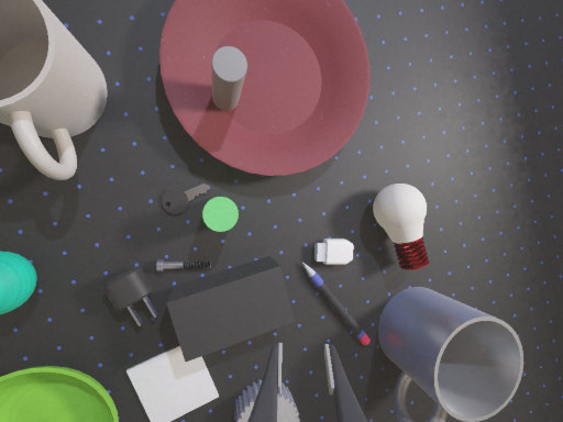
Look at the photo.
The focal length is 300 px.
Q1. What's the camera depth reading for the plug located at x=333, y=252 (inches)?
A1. 10.5 in

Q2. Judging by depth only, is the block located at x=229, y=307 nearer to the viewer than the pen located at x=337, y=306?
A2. Yes

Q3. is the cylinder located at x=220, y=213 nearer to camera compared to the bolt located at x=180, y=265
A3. Yes

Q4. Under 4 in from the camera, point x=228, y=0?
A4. No

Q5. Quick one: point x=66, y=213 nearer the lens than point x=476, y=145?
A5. Yes

